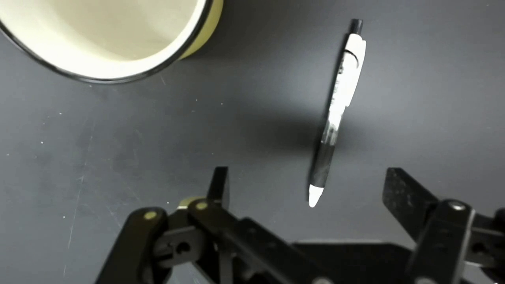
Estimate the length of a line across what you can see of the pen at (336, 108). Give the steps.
True span ≈ 14.1 cm
Edge pixels: (308, 204), (362, 26)
Span in the image = √((362 − 308)² + (204 − 26)²) = 186 px
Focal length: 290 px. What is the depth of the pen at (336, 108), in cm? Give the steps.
Distance = focal length × true span / span in the image = 290 × 14.1 / 186 = 22.0 cm
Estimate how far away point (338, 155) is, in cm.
23.1
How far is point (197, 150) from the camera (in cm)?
22.6
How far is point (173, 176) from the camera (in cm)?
23.2
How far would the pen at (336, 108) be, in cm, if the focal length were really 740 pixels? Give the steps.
Distance = focal length × true span / span in the image = 740 × 14.1 / 186 = 56.1 cm
